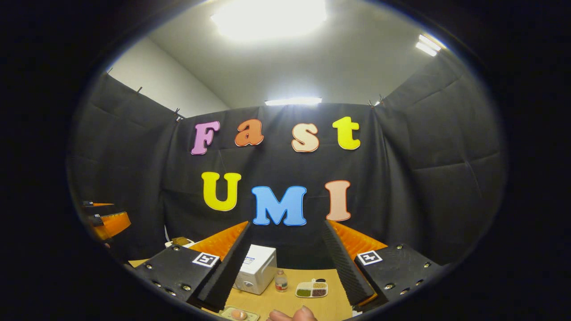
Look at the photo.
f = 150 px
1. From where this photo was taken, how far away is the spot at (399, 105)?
I'd say 669 mm.
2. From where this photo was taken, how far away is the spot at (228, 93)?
I'd say 2403 mm.
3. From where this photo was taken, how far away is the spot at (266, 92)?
I'd say 2415 mm.
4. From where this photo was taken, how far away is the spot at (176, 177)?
I'd say 902 mm.
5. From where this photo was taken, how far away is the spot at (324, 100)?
I'd say 2504 mm.
